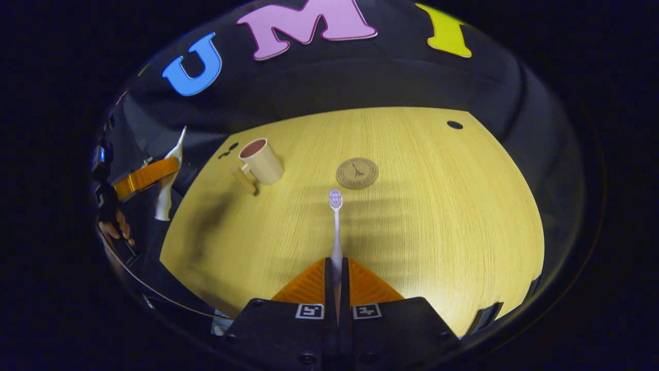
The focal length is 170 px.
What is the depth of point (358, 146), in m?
0.407
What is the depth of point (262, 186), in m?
0.390
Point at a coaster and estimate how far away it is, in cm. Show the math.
Position in the image: (357, 172)
Endpoints: (336, 173), (378, 173)
Apparent span = 378 − 336 = 42 px
Actual span ≈ 8.9 cm
Distance from the camera = focal length × actual span ÷ apparent span = 170 × 8.9 ÷ 42 = 36.0 cm
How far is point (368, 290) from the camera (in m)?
0.087
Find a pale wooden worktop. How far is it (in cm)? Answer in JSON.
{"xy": [437, 216], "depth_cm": 24.3}
